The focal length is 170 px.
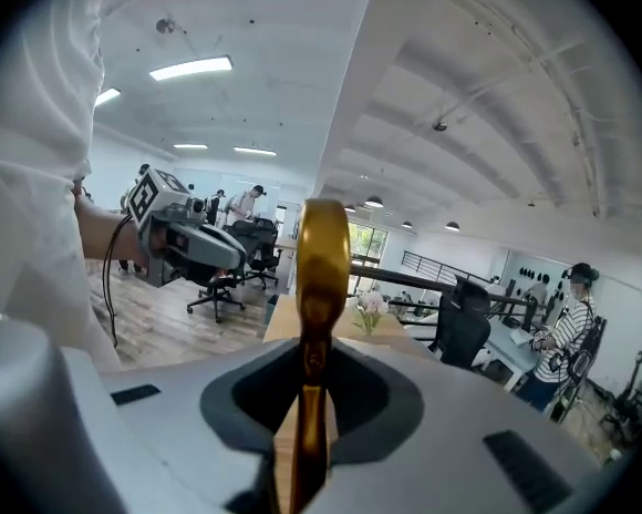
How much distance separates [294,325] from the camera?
2.484 feet

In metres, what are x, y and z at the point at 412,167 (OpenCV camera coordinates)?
(2.602, -2.525, 4.106)

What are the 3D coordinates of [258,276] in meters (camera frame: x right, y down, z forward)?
(-1.124, 0.349, 2.876)

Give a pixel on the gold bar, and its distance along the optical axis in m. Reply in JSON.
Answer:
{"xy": [322, 265], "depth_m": 0.084}

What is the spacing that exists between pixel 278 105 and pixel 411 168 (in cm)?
378.6

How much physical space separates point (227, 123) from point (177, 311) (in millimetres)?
5010

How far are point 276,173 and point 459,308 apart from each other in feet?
19.028

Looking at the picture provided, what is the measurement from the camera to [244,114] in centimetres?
321.7

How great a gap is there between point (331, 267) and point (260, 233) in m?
2.449

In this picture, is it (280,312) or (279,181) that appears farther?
(279,181)

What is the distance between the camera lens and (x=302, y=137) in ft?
13.680

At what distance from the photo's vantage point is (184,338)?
1.215 metres

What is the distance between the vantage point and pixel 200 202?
0.221 metres

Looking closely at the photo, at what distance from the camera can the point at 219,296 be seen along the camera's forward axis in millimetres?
1821

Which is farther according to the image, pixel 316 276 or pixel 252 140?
pixel 252 140

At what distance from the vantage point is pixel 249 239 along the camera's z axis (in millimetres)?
2063

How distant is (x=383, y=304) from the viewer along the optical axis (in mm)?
552

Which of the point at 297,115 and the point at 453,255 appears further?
the point at 453,255
